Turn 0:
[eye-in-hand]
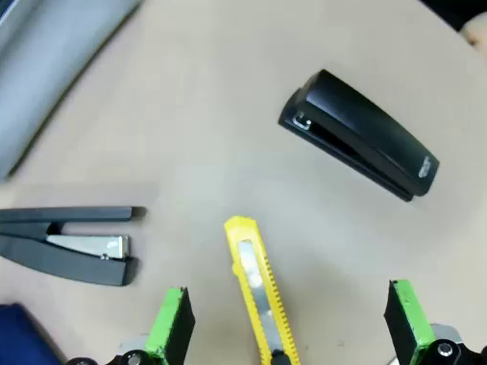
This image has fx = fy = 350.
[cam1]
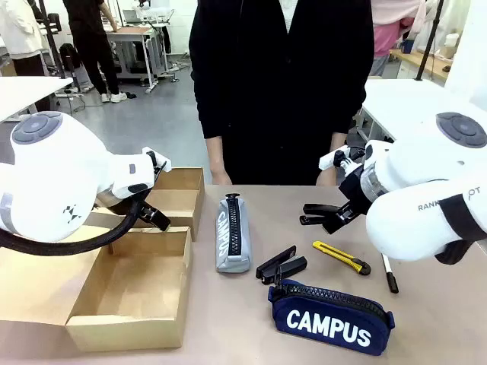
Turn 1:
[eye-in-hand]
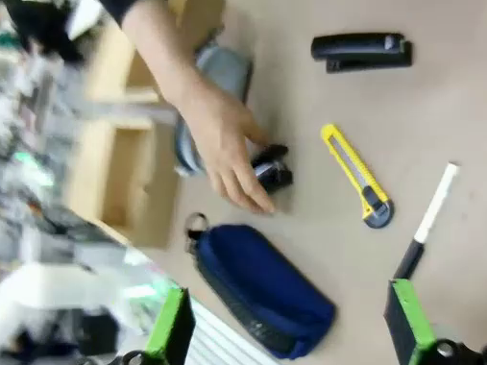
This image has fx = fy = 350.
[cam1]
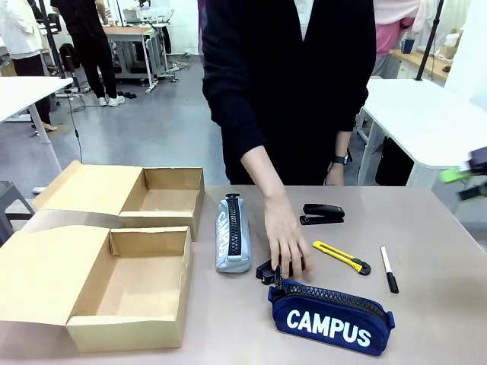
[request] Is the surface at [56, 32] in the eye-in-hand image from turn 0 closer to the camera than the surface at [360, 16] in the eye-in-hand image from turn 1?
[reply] yes
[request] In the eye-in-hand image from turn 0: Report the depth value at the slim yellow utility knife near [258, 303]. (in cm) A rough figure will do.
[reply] 23
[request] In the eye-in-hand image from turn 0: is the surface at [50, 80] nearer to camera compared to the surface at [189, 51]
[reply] yes
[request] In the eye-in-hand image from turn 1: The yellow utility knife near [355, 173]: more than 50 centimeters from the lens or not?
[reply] no
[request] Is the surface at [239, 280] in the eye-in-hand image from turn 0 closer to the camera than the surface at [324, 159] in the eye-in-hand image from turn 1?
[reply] yes
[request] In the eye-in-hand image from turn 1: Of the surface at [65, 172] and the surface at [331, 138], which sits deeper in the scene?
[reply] surface at [65, 172]
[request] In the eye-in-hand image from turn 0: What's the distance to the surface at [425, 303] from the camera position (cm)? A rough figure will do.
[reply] 24
